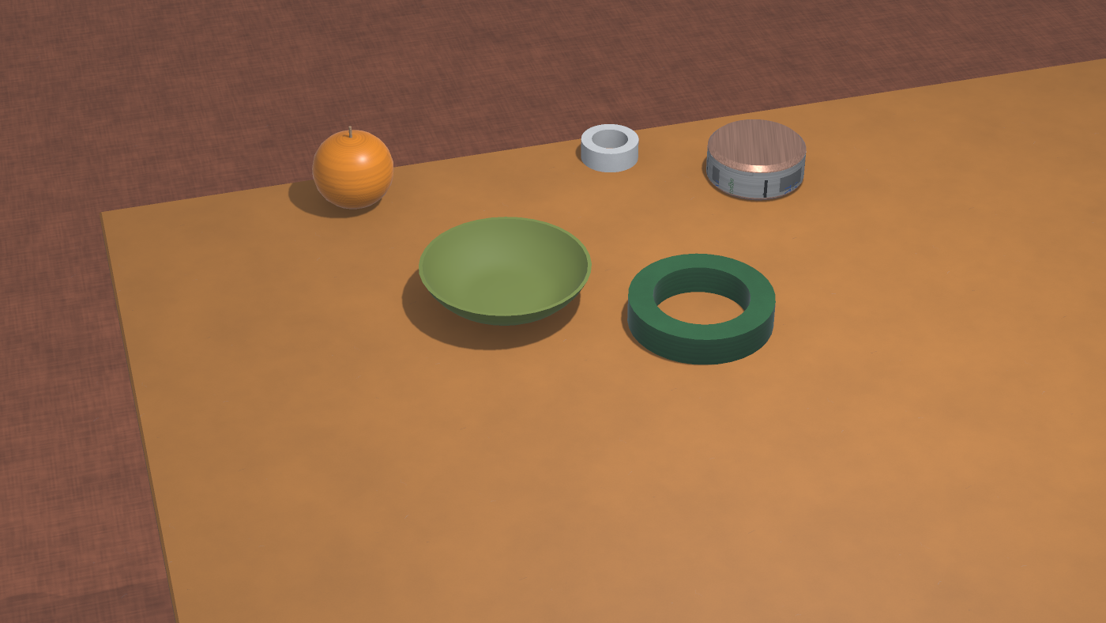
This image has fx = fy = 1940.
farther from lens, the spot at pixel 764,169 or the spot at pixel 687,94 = the spot at pixel 687,94
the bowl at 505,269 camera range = 1.57 meters
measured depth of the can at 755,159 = 1.65 meters
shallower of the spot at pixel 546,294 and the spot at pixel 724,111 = the spot at pixel 546,294
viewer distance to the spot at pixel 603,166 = 1.70 meters
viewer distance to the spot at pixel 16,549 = 2.49 meters
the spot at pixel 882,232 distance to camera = 1.62 meters
